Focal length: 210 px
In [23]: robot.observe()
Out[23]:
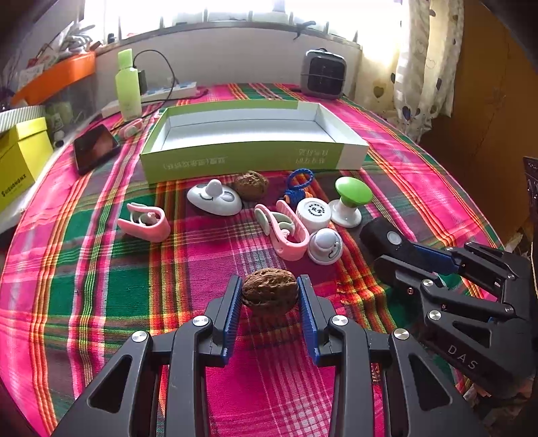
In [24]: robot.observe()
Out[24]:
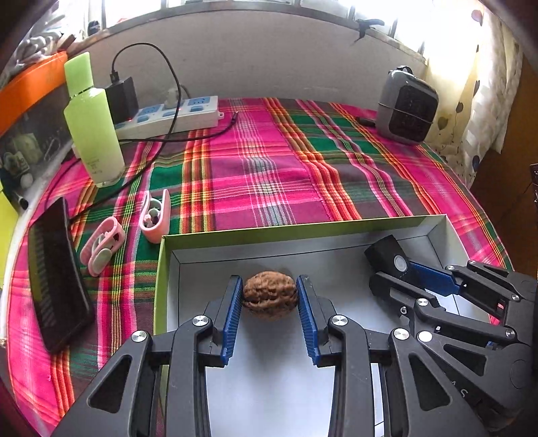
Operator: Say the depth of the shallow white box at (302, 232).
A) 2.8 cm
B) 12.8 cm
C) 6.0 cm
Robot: B
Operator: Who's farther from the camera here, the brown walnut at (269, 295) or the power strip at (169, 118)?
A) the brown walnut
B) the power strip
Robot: B
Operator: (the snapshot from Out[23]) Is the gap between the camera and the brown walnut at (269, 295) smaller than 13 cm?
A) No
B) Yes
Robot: B
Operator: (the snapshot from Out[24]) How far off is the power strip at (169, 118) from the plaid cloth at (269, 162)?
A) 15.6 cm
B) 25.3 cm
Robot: A
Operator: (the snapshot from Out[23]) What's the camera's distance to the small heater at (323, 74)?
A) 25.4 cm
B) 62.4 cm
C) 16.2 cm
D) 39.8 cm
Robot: D
